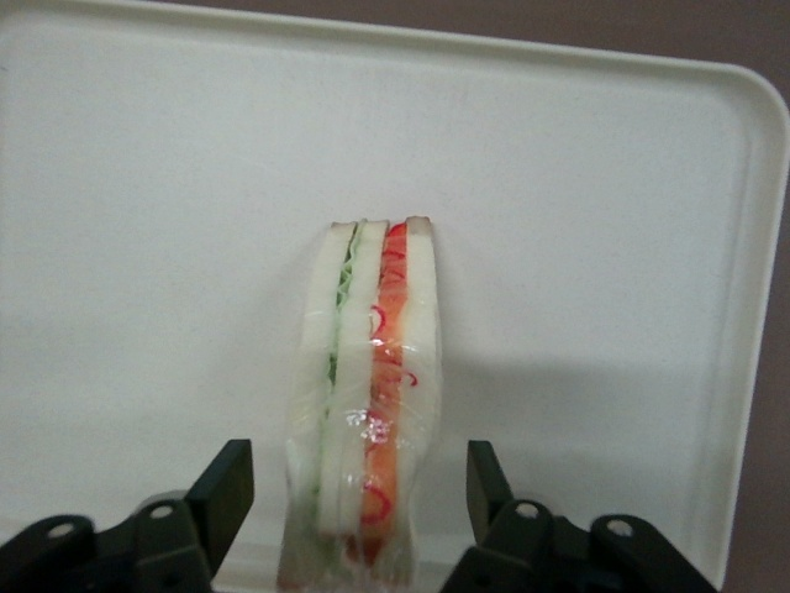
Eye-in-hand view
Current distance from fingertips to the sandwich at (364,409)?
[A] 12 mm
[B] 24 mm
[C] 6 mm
B
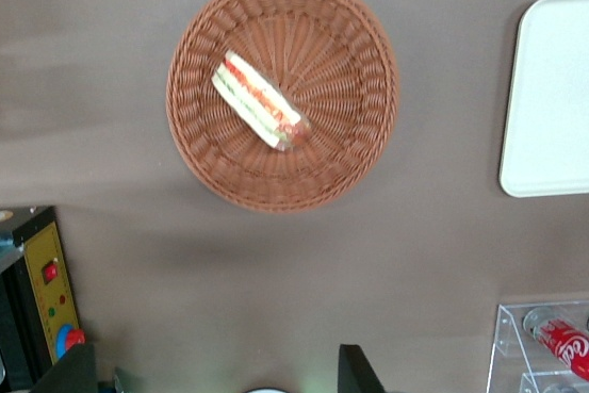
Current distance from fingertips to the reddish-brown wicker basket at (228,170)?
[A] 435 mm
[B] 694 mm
A
